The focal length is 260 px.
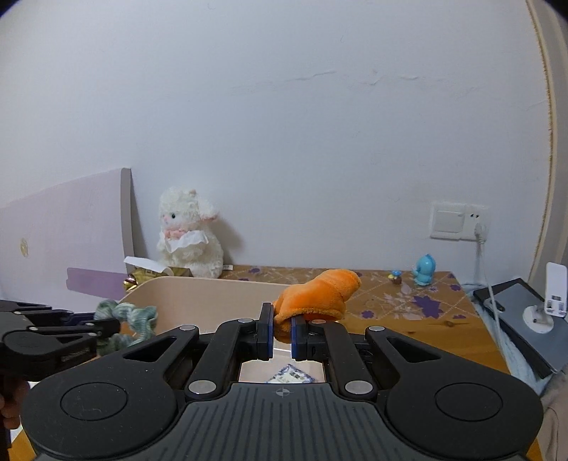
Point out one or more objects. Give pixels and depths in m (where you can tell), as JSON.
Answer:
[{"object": "orange plush toy", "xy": [319, 296]}, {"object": "blue figurine", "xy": [424, 269], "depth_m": 0.512}, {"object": "scrunchie", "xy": [129, 316], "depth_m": 0.219}, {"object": "bin", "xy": [213, 294], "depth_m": 0.379}]

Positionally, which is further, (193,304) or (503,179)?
(503,179)

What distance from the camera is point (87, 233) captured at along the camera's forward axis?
0.64 metres

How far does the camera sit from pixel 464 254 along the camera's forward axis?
556 millimetres

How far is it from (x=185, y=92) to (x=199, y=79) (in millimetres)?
46

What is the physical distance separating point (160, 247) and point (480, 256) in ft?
2.59

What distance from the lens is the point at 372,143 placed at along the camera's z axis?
50.6 cm

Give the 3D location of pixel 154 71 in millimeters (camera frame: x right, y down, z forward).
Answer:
(-329, -454, 506)

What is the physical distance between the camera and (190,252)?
537 mm

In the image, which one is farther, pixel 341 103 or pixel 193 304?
pixel 341 103

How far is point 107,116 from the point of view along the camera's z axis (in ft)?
1.87

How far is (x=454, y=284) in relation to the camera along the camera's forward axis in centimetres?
51.5

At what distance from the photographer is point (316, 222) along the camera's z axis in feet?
1.96

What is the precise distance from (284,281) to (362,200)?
0.25 metres

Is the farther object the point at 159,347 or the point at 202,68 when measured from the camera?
the point at 202,68

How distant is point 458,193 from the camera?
1.658ft

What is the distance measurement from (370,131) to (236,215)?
1.187 feet

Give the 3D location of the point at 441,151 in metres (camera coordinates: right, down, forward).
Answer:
(0.345, -0.214, 0.479)
